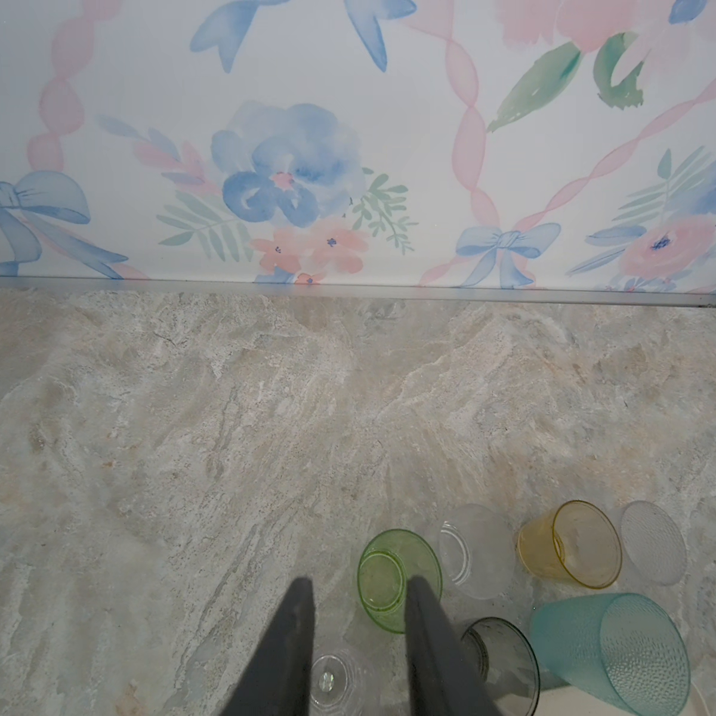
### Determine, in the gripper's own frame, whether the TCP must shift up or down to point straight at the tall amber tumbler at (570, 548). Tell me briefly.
Move down.

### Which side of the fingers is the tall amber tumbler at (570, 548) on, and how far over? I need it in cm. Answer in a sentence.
The left-right offset of the tall amber tumbler at (570, 548) with respect to the end effector is 19.3 cm to the right.

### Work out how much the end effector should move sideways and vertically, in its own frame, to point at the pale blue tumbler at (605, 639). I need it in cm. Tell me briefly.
You'd move 18.8 cm to the right and 23.3 cm down.

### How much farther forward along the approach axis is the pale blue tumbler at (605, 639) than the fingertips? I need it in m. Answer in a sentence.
To be level with the pale blue tumbler at (605, 639), the gripper must still advance 0.126 m.

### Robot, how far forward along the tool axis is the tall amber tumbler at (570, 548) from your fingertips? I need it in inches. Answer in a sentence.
The gripper's remaining advance to be level with the tall amber tumbler at (570, 548) is 7.9 in.

